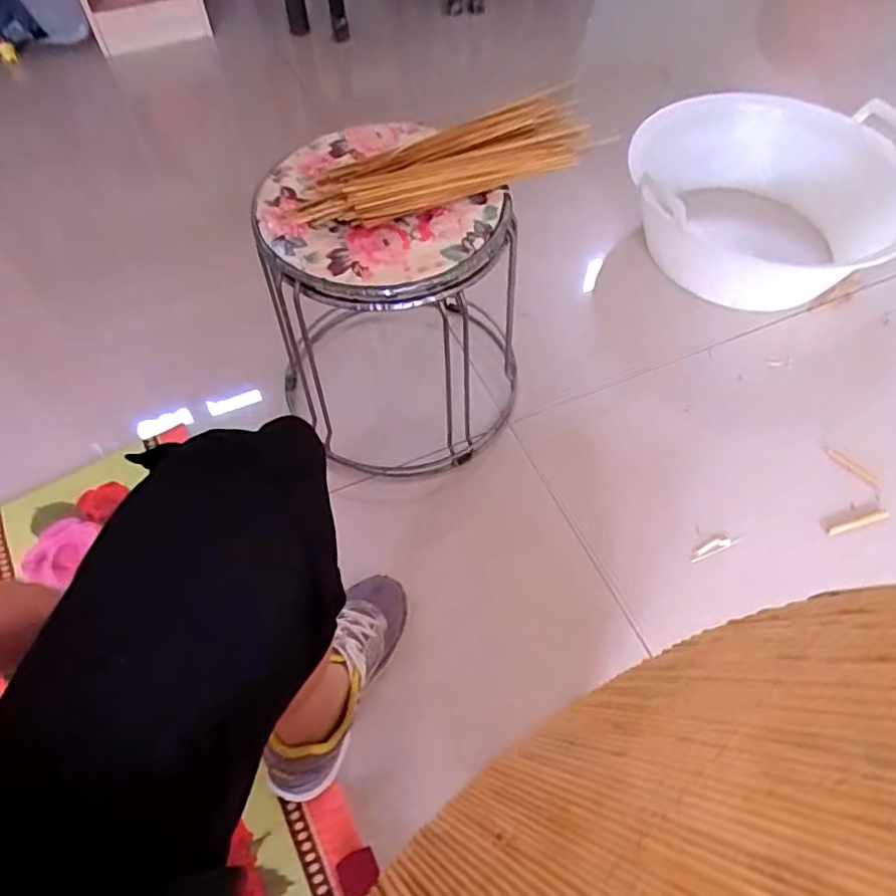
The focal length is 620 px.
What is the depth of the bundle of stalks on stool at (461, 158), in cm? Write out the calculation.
Opposite edges: (294, 216), (588, 126)
Physical size parallel to the image plane ≈ 35.1 cm
Size in the image = √((588 − 294)² + (216 − 126)²) = 307 px
Depth = focal length × physical size / size in the image = 620 × 35.1 / 307 = 70.9 cm
